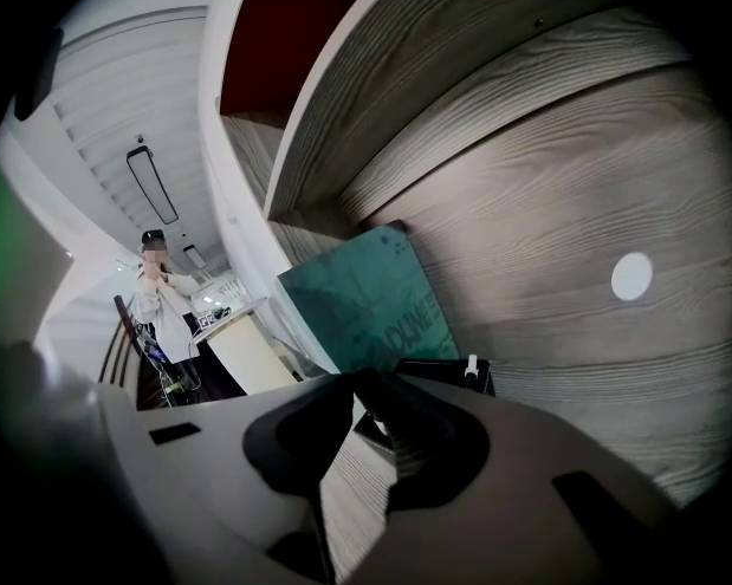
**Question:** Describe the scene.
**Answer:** A wide-angle view past a black two-fingered gripper shows a wood-grain shelf unit holding a flat teal item with dark lettering. On the left, a person in a dark cap and light top stands in a white room with long ceiling lights. The image is tilted and dark around the edges.

**Question:** In terms of depth, which comes first from the camera: the spot at (352, 153) or the point at (470, 369)?
**Answer:** The point at (470, 369).

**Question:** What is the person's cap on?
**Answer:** The person's head

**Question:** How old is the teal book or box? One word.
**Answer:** Unknown

**Question:** How far off is the spot at (216, 245) from the spot at (464, 255) in mm?
**Answer:** About 4526 mm.

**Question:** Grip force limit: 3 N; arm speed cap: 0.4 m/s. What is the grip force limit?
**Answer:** 3 N

**Question:** Along the viewing direction, how far away is the spot at (363, 277) in mm?
**Answer:** About 181 mm.

